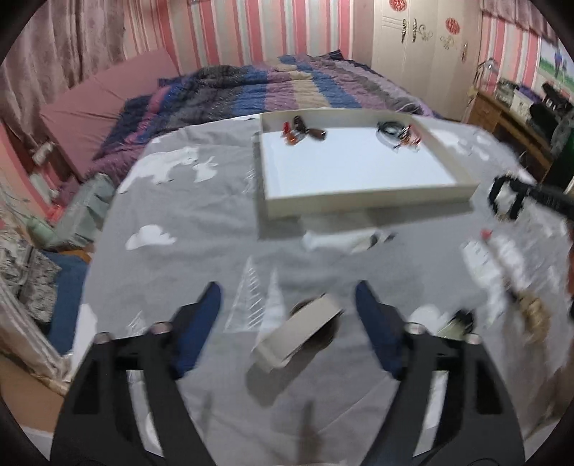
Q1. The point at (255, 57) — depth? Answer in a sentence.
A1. Relative to the camera, the point at (255, 57) sits at a depth of 2055mm.

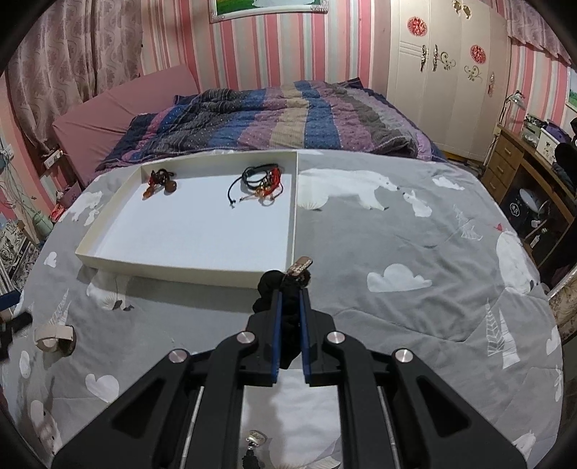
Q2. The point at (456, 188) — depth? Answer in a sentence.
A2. Relative to the camera, the point at (456, 188) sits at a depth of 338mm.

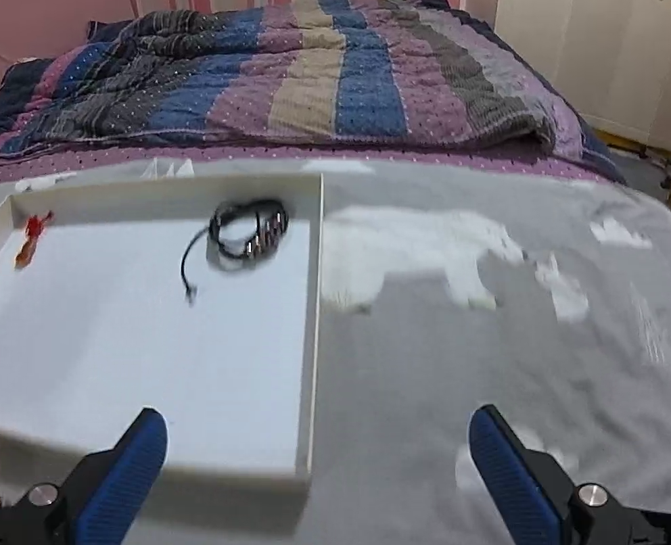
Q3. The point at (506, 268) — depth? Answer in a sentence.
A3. Relative to the camera, the point at (506, 268) sits at a depth of 310mm.

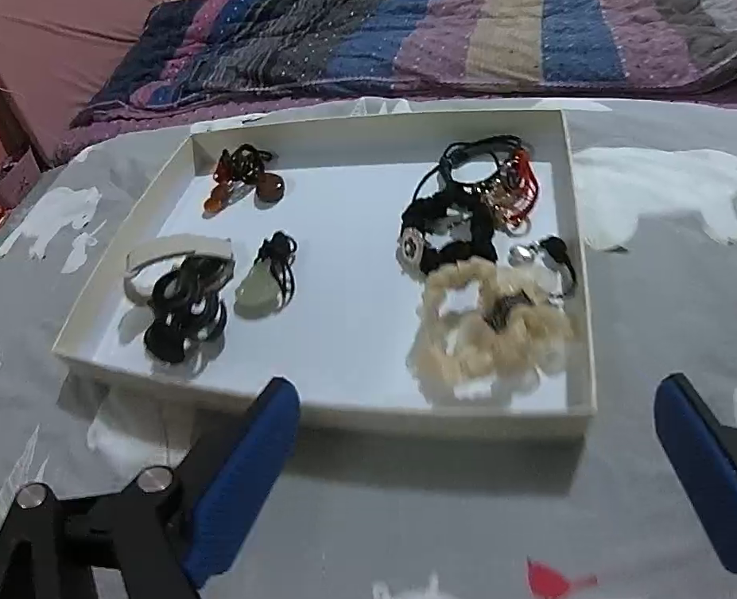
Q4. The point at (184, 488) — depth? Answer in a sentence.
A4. Relative to the camera, the point at (184, 488) sits at a depth of 81mm.

